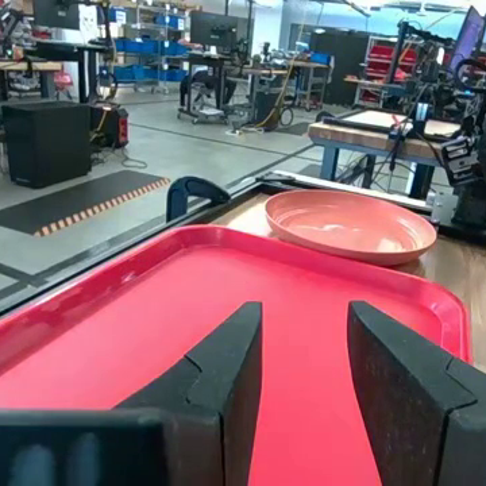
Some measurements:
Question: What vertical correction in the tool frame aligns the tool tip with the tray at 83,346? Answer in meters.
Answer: 0.142m down

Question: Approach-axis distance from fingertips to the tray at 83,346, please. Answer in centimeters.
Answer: 20.9cm

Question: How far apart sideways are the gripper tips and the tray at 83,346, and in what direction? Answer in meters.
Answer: 0.163m to the left

